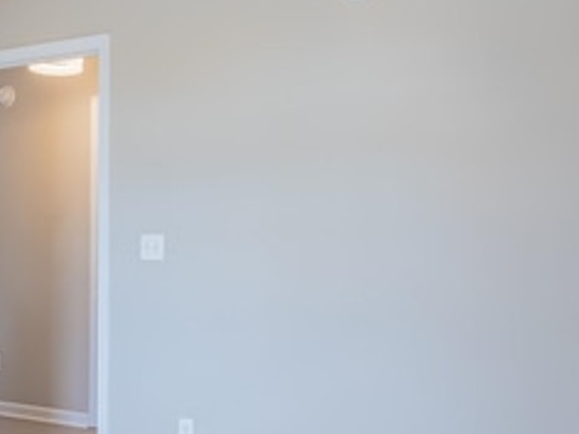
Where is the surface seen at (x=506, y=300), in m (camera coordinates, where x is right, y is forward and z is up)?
(0.74, 2.97, -0.31)

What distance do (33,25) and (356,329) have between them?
2.17 m

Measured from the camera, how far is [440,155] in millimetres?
3087

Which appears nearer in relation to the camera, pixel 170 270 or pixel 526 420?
pixel 526 420

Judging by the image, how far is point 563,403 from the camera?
2.89 m

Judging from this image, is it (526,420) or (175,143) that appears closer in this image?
(526,420)

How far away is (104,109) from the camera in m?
3.58

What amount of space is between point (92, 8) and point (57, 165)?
174cm

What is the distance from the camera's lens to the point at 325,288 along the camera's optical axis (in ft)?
10.5

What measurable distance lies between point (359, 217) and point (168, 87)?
3.47 ft

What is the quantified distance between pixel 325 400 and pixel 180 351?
69 cm

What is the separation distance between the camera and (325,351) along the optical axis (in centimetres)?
319

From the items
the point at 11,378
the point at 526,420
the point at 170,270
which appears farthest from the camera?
the point at 11,378

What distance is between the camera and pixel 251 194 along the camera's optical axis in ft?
11.0

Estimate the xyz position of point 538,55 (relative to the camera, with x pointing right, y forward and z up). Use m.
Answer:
(0.83, 2.98, 0.55)

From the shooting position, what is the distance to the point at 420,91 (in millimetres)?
3123

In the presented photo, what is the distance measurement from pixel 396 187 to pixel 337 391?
84cm

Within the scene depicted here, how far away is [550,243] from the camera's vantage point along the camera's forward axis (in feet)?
9.61

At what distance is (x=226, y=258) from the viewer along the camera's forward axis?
3.36m

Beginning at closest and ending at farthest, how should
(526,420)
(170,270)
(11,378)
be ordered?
(526,420) < (170,270) < (11,378)

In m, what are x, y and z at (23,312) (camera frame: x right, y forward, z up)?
(-1.90, 5.21, -0.68)

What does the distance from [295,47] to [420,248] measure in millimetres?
966
